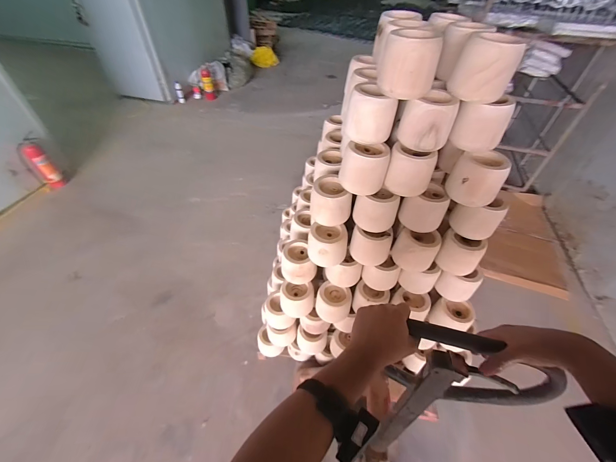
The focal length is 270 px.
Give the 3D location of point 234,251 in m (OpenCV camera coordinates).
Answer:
(-0.490, 0.139, 1.786)

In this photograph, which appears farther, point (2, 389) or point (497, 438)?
point (2, 389)

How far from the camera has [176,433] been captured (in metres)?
1.191

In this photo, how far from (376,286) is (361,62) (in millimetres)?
788

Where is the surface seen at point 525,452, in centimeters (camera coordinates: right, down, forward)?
(84.5, 86.0, 104.1)

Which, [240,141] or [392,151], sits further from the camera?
[240,141]

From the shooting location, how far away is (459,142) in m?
0.743

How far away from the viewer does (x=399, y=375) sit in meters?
0.557

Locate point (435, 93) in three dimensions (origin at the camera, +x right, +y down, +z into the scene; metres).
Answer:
(0.333, -0.359, 0.697)

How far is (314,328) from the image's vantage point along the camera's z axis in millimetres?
1094

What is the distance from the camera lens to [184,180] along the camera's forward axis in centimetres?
212.5

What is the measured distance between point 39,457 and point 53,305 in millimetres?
784

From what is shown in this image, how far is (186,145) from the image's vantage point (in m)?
2.429

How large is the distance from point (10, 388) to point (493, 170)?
2132 mm

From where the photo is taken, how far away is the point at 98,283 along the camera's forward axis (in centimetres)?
165.9

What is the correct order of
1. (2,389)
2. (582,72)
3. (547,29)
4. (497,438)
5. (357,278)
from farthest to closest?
(582,72) > (547,29) > (2,389) > (497,438) > (357,278)

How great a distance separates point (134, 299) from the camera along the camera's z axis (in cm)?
157.7

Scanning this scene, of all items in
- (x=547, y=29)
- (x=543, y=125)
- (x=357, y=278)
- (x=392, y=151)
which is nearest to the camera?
(x=392, y=151)

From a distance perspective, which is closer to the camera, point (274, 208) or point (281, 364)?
point (281, 364)

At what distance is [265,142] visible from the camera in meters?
2.698

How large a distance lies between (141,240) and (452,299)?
188.6 centimetres

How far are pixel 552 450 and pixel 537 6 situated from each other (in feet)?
7.183

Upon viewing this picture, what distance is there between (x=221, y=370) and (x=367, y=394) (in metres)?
0.774
